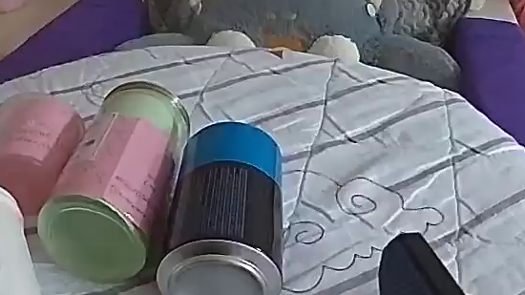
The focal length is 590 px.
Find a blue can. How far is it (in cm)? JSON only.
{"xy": [220, 270], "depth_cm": 27.5}
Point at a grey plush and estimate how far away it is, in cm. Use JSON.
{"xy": [283, 4], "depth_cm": 101.1}
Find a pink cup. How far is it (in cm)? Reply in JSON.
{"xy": [33, 137], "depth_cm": 37.8}
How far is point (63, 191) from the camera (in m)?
0.313
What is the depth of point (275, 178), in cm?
33.2
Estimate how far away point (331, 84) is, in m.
0.520
